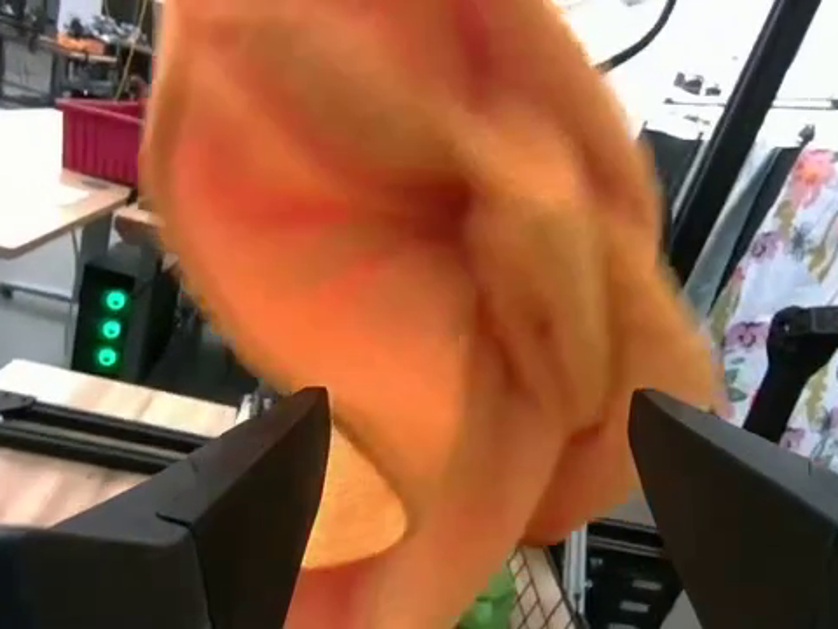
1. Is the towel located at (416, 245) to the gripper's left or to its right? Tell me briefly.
That's left.
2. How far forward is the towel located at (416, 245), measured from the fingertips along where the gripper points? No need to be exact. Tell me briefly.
The towel located at (416, 245) is 33 mm ahead.
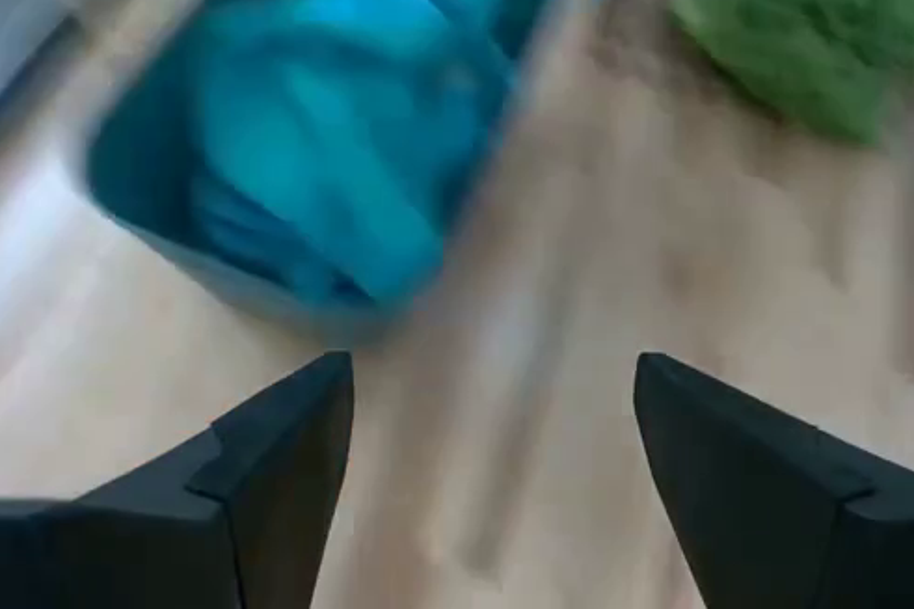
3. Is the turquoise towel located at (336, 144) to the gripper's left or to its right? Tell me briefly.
That's left.
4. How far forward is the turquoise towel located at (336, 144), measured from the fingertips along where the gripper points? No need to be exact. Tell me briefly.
The turquoise towel located at (336, 144) is 222 mm ahead.
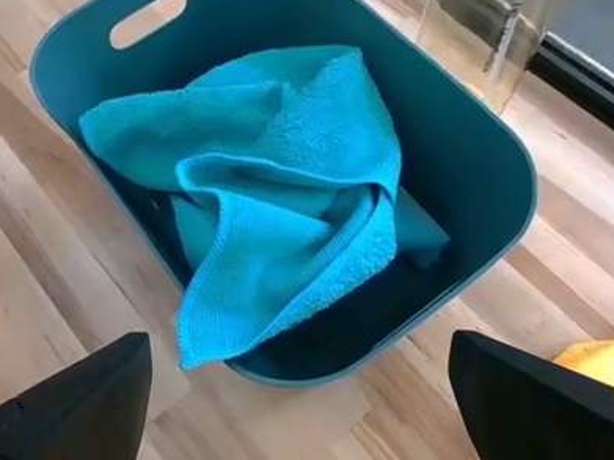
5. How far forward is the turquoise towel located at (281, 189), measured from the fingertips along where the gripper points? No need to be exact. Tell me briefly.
The turquoise towel located at (281, 189) is 159 mm ahead.
